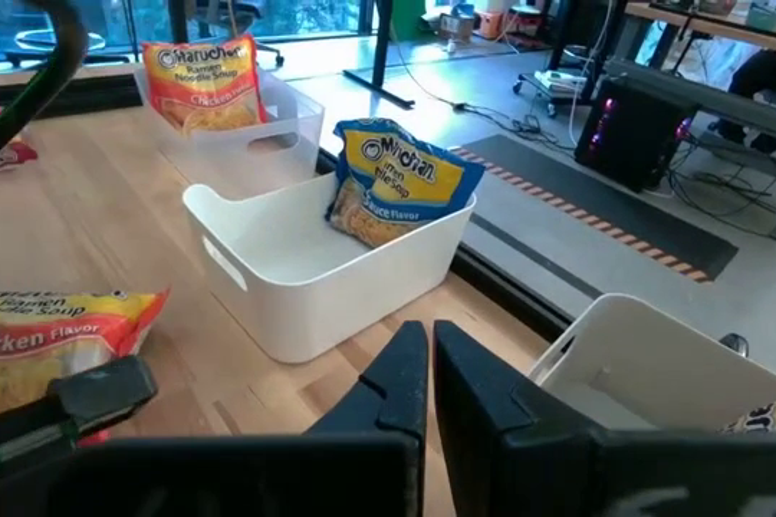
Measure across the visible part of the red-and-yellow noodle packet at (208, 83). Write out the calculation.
Physical span: about 11.7 cm
Opposite edges: (150, 90), (256, 78)
Span in pixels = sqrt((256 - 150)^2 + (90 - 78)^2) = 107 px
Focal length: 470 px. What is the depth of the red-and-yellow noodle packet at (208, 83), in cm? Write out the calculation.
Depth = focal length * physical span / span in pixels = 470 * 11.7 / 107 = 51.4 cm
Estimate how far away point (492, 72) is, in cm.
408.1
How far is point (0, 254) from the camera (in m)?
0.37
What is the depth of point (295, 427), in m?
0.28
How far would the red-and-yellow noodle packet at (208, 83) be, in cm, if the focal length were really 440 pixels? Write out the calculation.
Depth = focal length * physical span / span in pixels = 440 * 11.7 / 107 = 48.1 cm
